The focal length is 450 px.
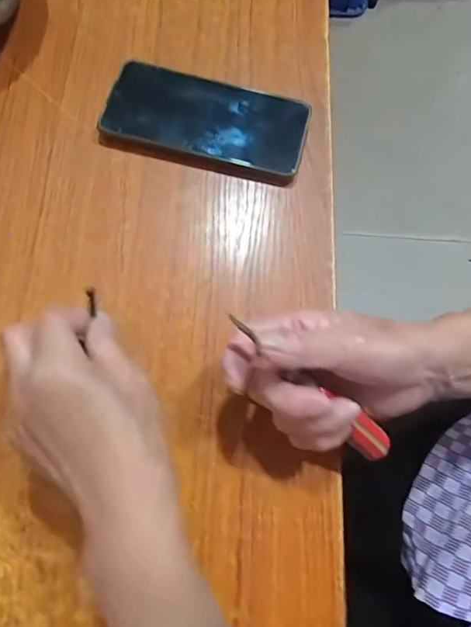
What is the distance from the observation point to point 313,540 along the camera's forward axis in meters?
0.286

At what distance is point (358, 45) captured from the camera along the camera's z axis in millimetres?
1309

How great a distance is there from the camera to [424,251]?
99.7 centimetres

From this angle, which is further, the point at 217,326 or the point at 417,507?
the point at 417,507

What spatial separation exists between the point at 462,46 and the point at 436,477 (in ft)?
4.538

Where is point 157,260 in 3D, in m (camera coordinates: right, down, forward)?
(-0.059, -0.040, 0.342)

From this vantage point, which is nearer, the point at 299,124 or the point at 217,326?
the point at 217,326

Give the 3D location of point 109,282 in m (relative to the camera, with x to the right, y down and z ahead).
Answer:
(-0.094, -0.023, 0.336)

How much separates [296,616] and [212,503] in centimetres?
8.0

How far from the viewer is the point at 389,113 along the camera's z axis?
1.524 metres

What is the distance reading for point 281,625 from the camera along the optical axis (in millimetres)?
273

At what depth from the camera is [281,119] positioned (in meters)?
0.370

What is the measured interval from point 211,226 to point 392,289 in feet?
2.482

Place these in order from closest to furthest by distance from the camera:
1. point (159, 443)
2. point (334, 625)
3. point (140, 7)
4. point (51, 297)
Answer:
point (159, 443), point (334, 625), point (51, 297), point (140, 7)

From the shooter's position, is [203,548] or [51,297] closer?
[203,548]

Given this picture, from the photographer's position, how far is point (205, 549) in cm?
28.3

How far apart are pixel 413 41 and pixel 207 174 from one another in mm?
1266

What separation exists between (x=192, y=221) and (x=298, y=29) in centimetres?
22.4

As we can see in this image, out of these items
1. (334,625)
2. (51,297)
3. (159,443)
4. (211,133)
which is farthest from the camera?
(211,133)

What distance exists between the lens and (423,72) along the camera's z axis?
1.384 m

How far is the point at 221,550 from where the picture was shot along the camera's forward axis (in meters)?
0.284

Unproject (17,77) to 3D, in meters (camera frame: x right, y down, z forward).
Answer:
(-0.187, -0.202, 0.385)

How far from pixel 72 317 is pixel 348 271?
2.720 feet
